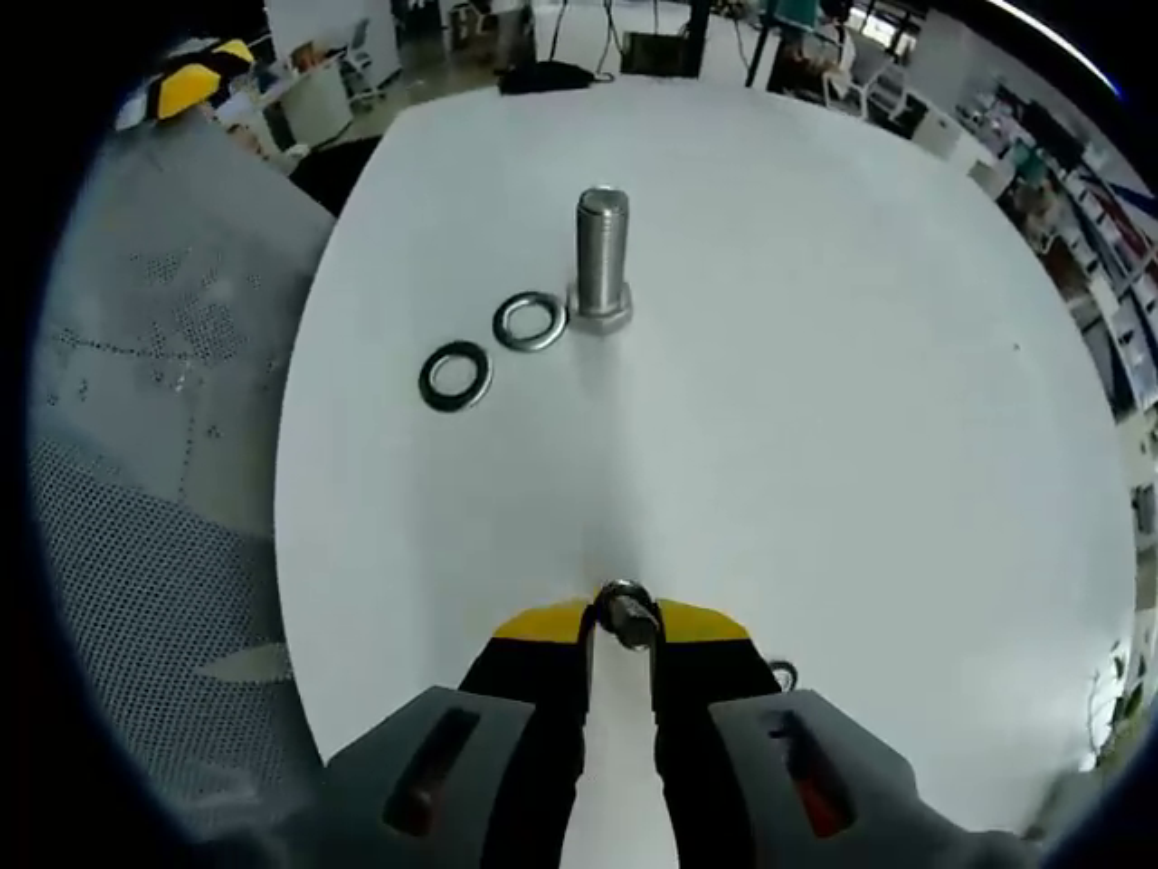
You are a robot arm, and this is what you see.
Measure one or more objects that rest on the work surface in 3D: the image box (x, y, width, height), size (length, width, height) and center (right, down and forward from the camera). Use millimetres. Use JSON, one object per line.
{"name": "silver metal bolt", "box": [568, 186, 63, 149], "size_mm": [27, 20, 68], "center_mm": [9, -64, 145]}

